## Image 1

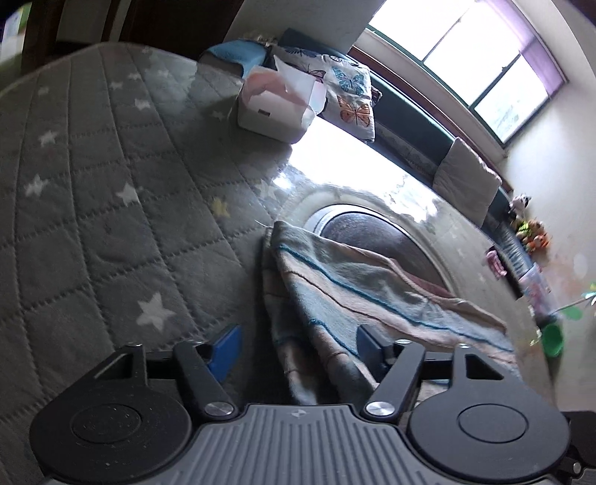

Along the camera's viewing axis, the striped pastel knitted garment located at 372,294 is 0.242 metres out.
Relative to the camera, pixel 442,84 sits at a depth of 1.930 metres.
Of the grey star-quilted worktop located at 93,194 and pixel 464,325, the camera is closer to the grey star-quilted worktop located at 93,194.
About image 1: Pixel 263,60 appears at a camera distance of 1.137 metres.
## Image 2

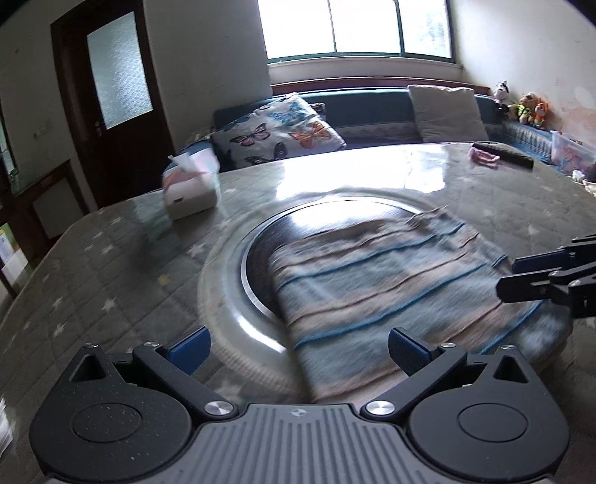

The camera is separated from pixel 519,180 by 0.386 metres.
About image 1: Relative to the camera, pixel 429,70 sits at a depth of 1.927 metres.
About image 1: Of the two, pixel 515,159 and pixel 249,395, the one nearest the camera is pixel 249,395.
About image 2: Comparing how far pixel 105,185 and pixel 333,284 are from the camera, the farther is pixel 105,185.
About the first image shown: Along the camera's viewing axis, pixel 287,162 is 0.314 metres out.
